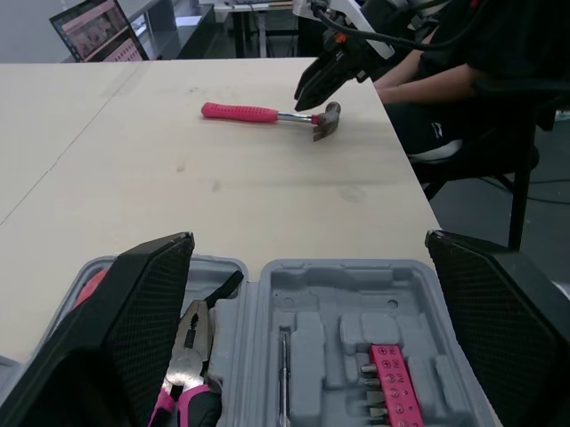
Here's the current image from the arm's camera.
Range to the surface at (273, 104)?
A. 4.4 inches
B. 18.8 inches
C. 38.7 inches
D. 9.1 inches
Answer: B. 18.8 inches
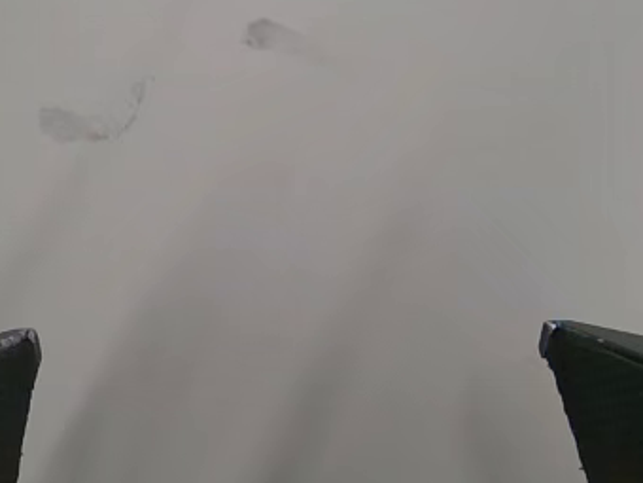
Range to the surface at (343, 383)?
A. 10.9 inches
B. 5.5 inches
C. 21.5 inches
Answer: B. 5.5 inches
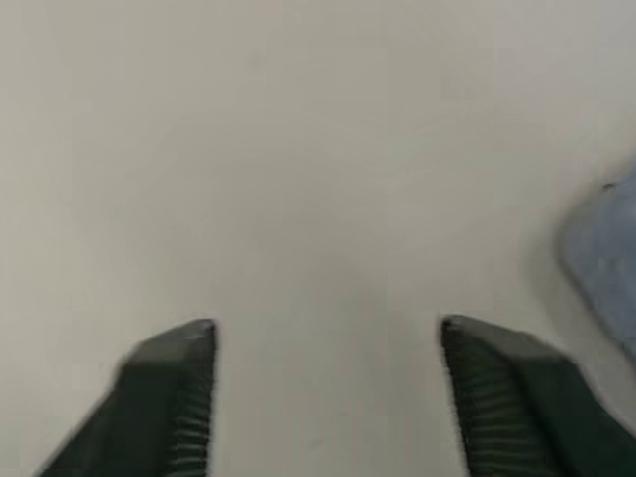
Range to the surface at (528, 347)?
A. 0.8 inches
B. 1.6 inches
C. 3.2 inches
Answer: C. 3.2 inches
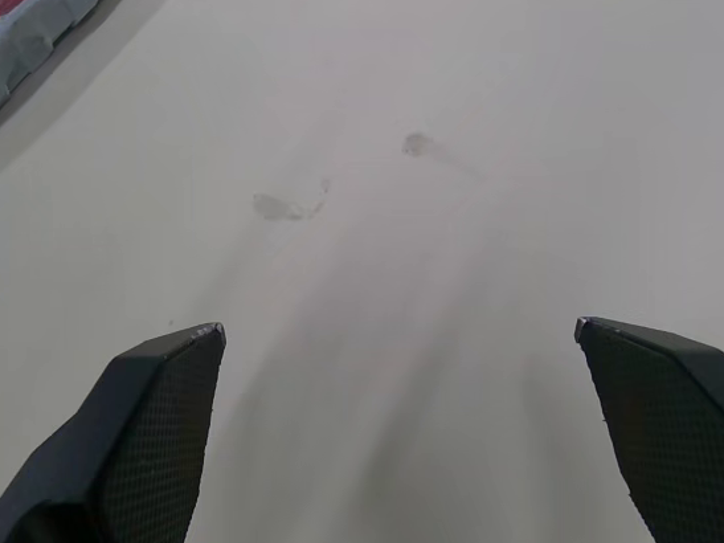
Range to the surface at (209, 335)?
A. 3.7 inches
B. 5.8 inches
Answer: A. 3.7 inches
